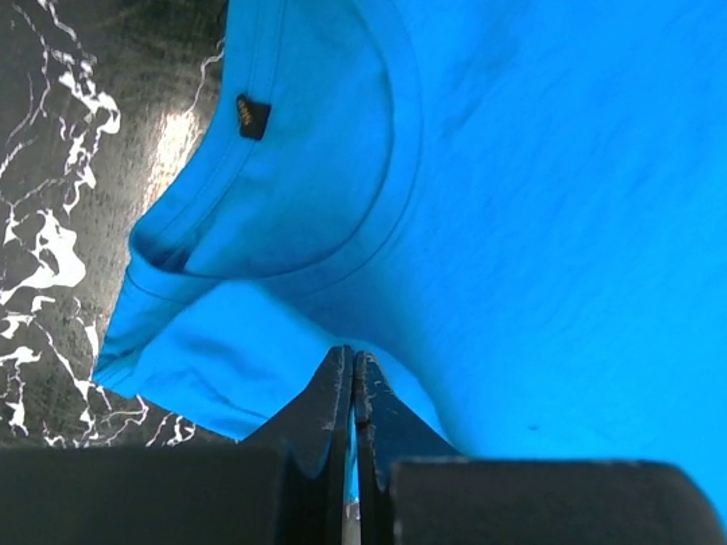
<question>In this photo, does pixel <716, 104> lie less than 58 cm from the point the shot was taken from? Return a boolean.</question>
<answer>True</answer>
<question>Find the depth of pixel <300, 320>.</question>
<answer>27.4 cm from the camera.</answer>
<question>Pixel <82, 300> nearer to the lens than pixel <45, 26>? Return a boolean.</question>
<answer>False</answer>
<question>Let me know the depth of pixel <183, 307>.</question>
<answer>Pixel <183, 307> sits about 26.7 cm away.</answer>
